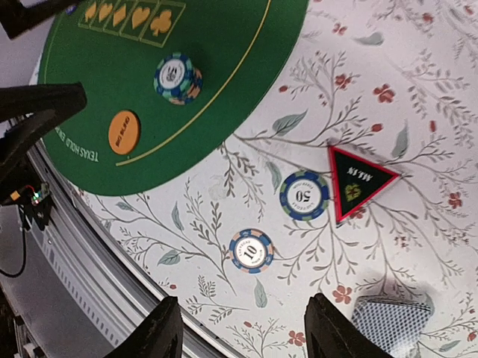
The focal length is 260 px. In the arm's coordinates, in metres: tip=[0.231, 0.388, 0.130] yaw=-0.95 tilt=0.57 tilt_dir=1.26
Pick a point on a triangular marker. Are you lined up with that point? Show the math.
Triangular marker: pixel (359, 179)
Where the gripper would land: (293, 241)
Offset right in the image ≈ 0.053 m
Offset up in the image ≈ 0.050 m
Image right, in the arm's axes = (cos(yaw), sin(yaw)) = (cos(-0.95), sin(-0.95)) = (0.582, -0.813)
Image up, in the arm's axes = (-sin(yaw), cos(yaw)) = (0.813, 0.582)
Move = offset right * image right + offset up * image up = 0.053 * (0.582, -0.813) + 0.050 * (0.813, 0.582) = (0.071, -0.014) m
Target = tip + move = (0.231, 0.388) + (0.071, -0.014) = (0.302, 0.374) m
Length of the move = sqrt(0.071^2 + (-0.014)^2) = 0.072 m
Lined up (within 0.02 m)? 0.072 >= 0.02, so no
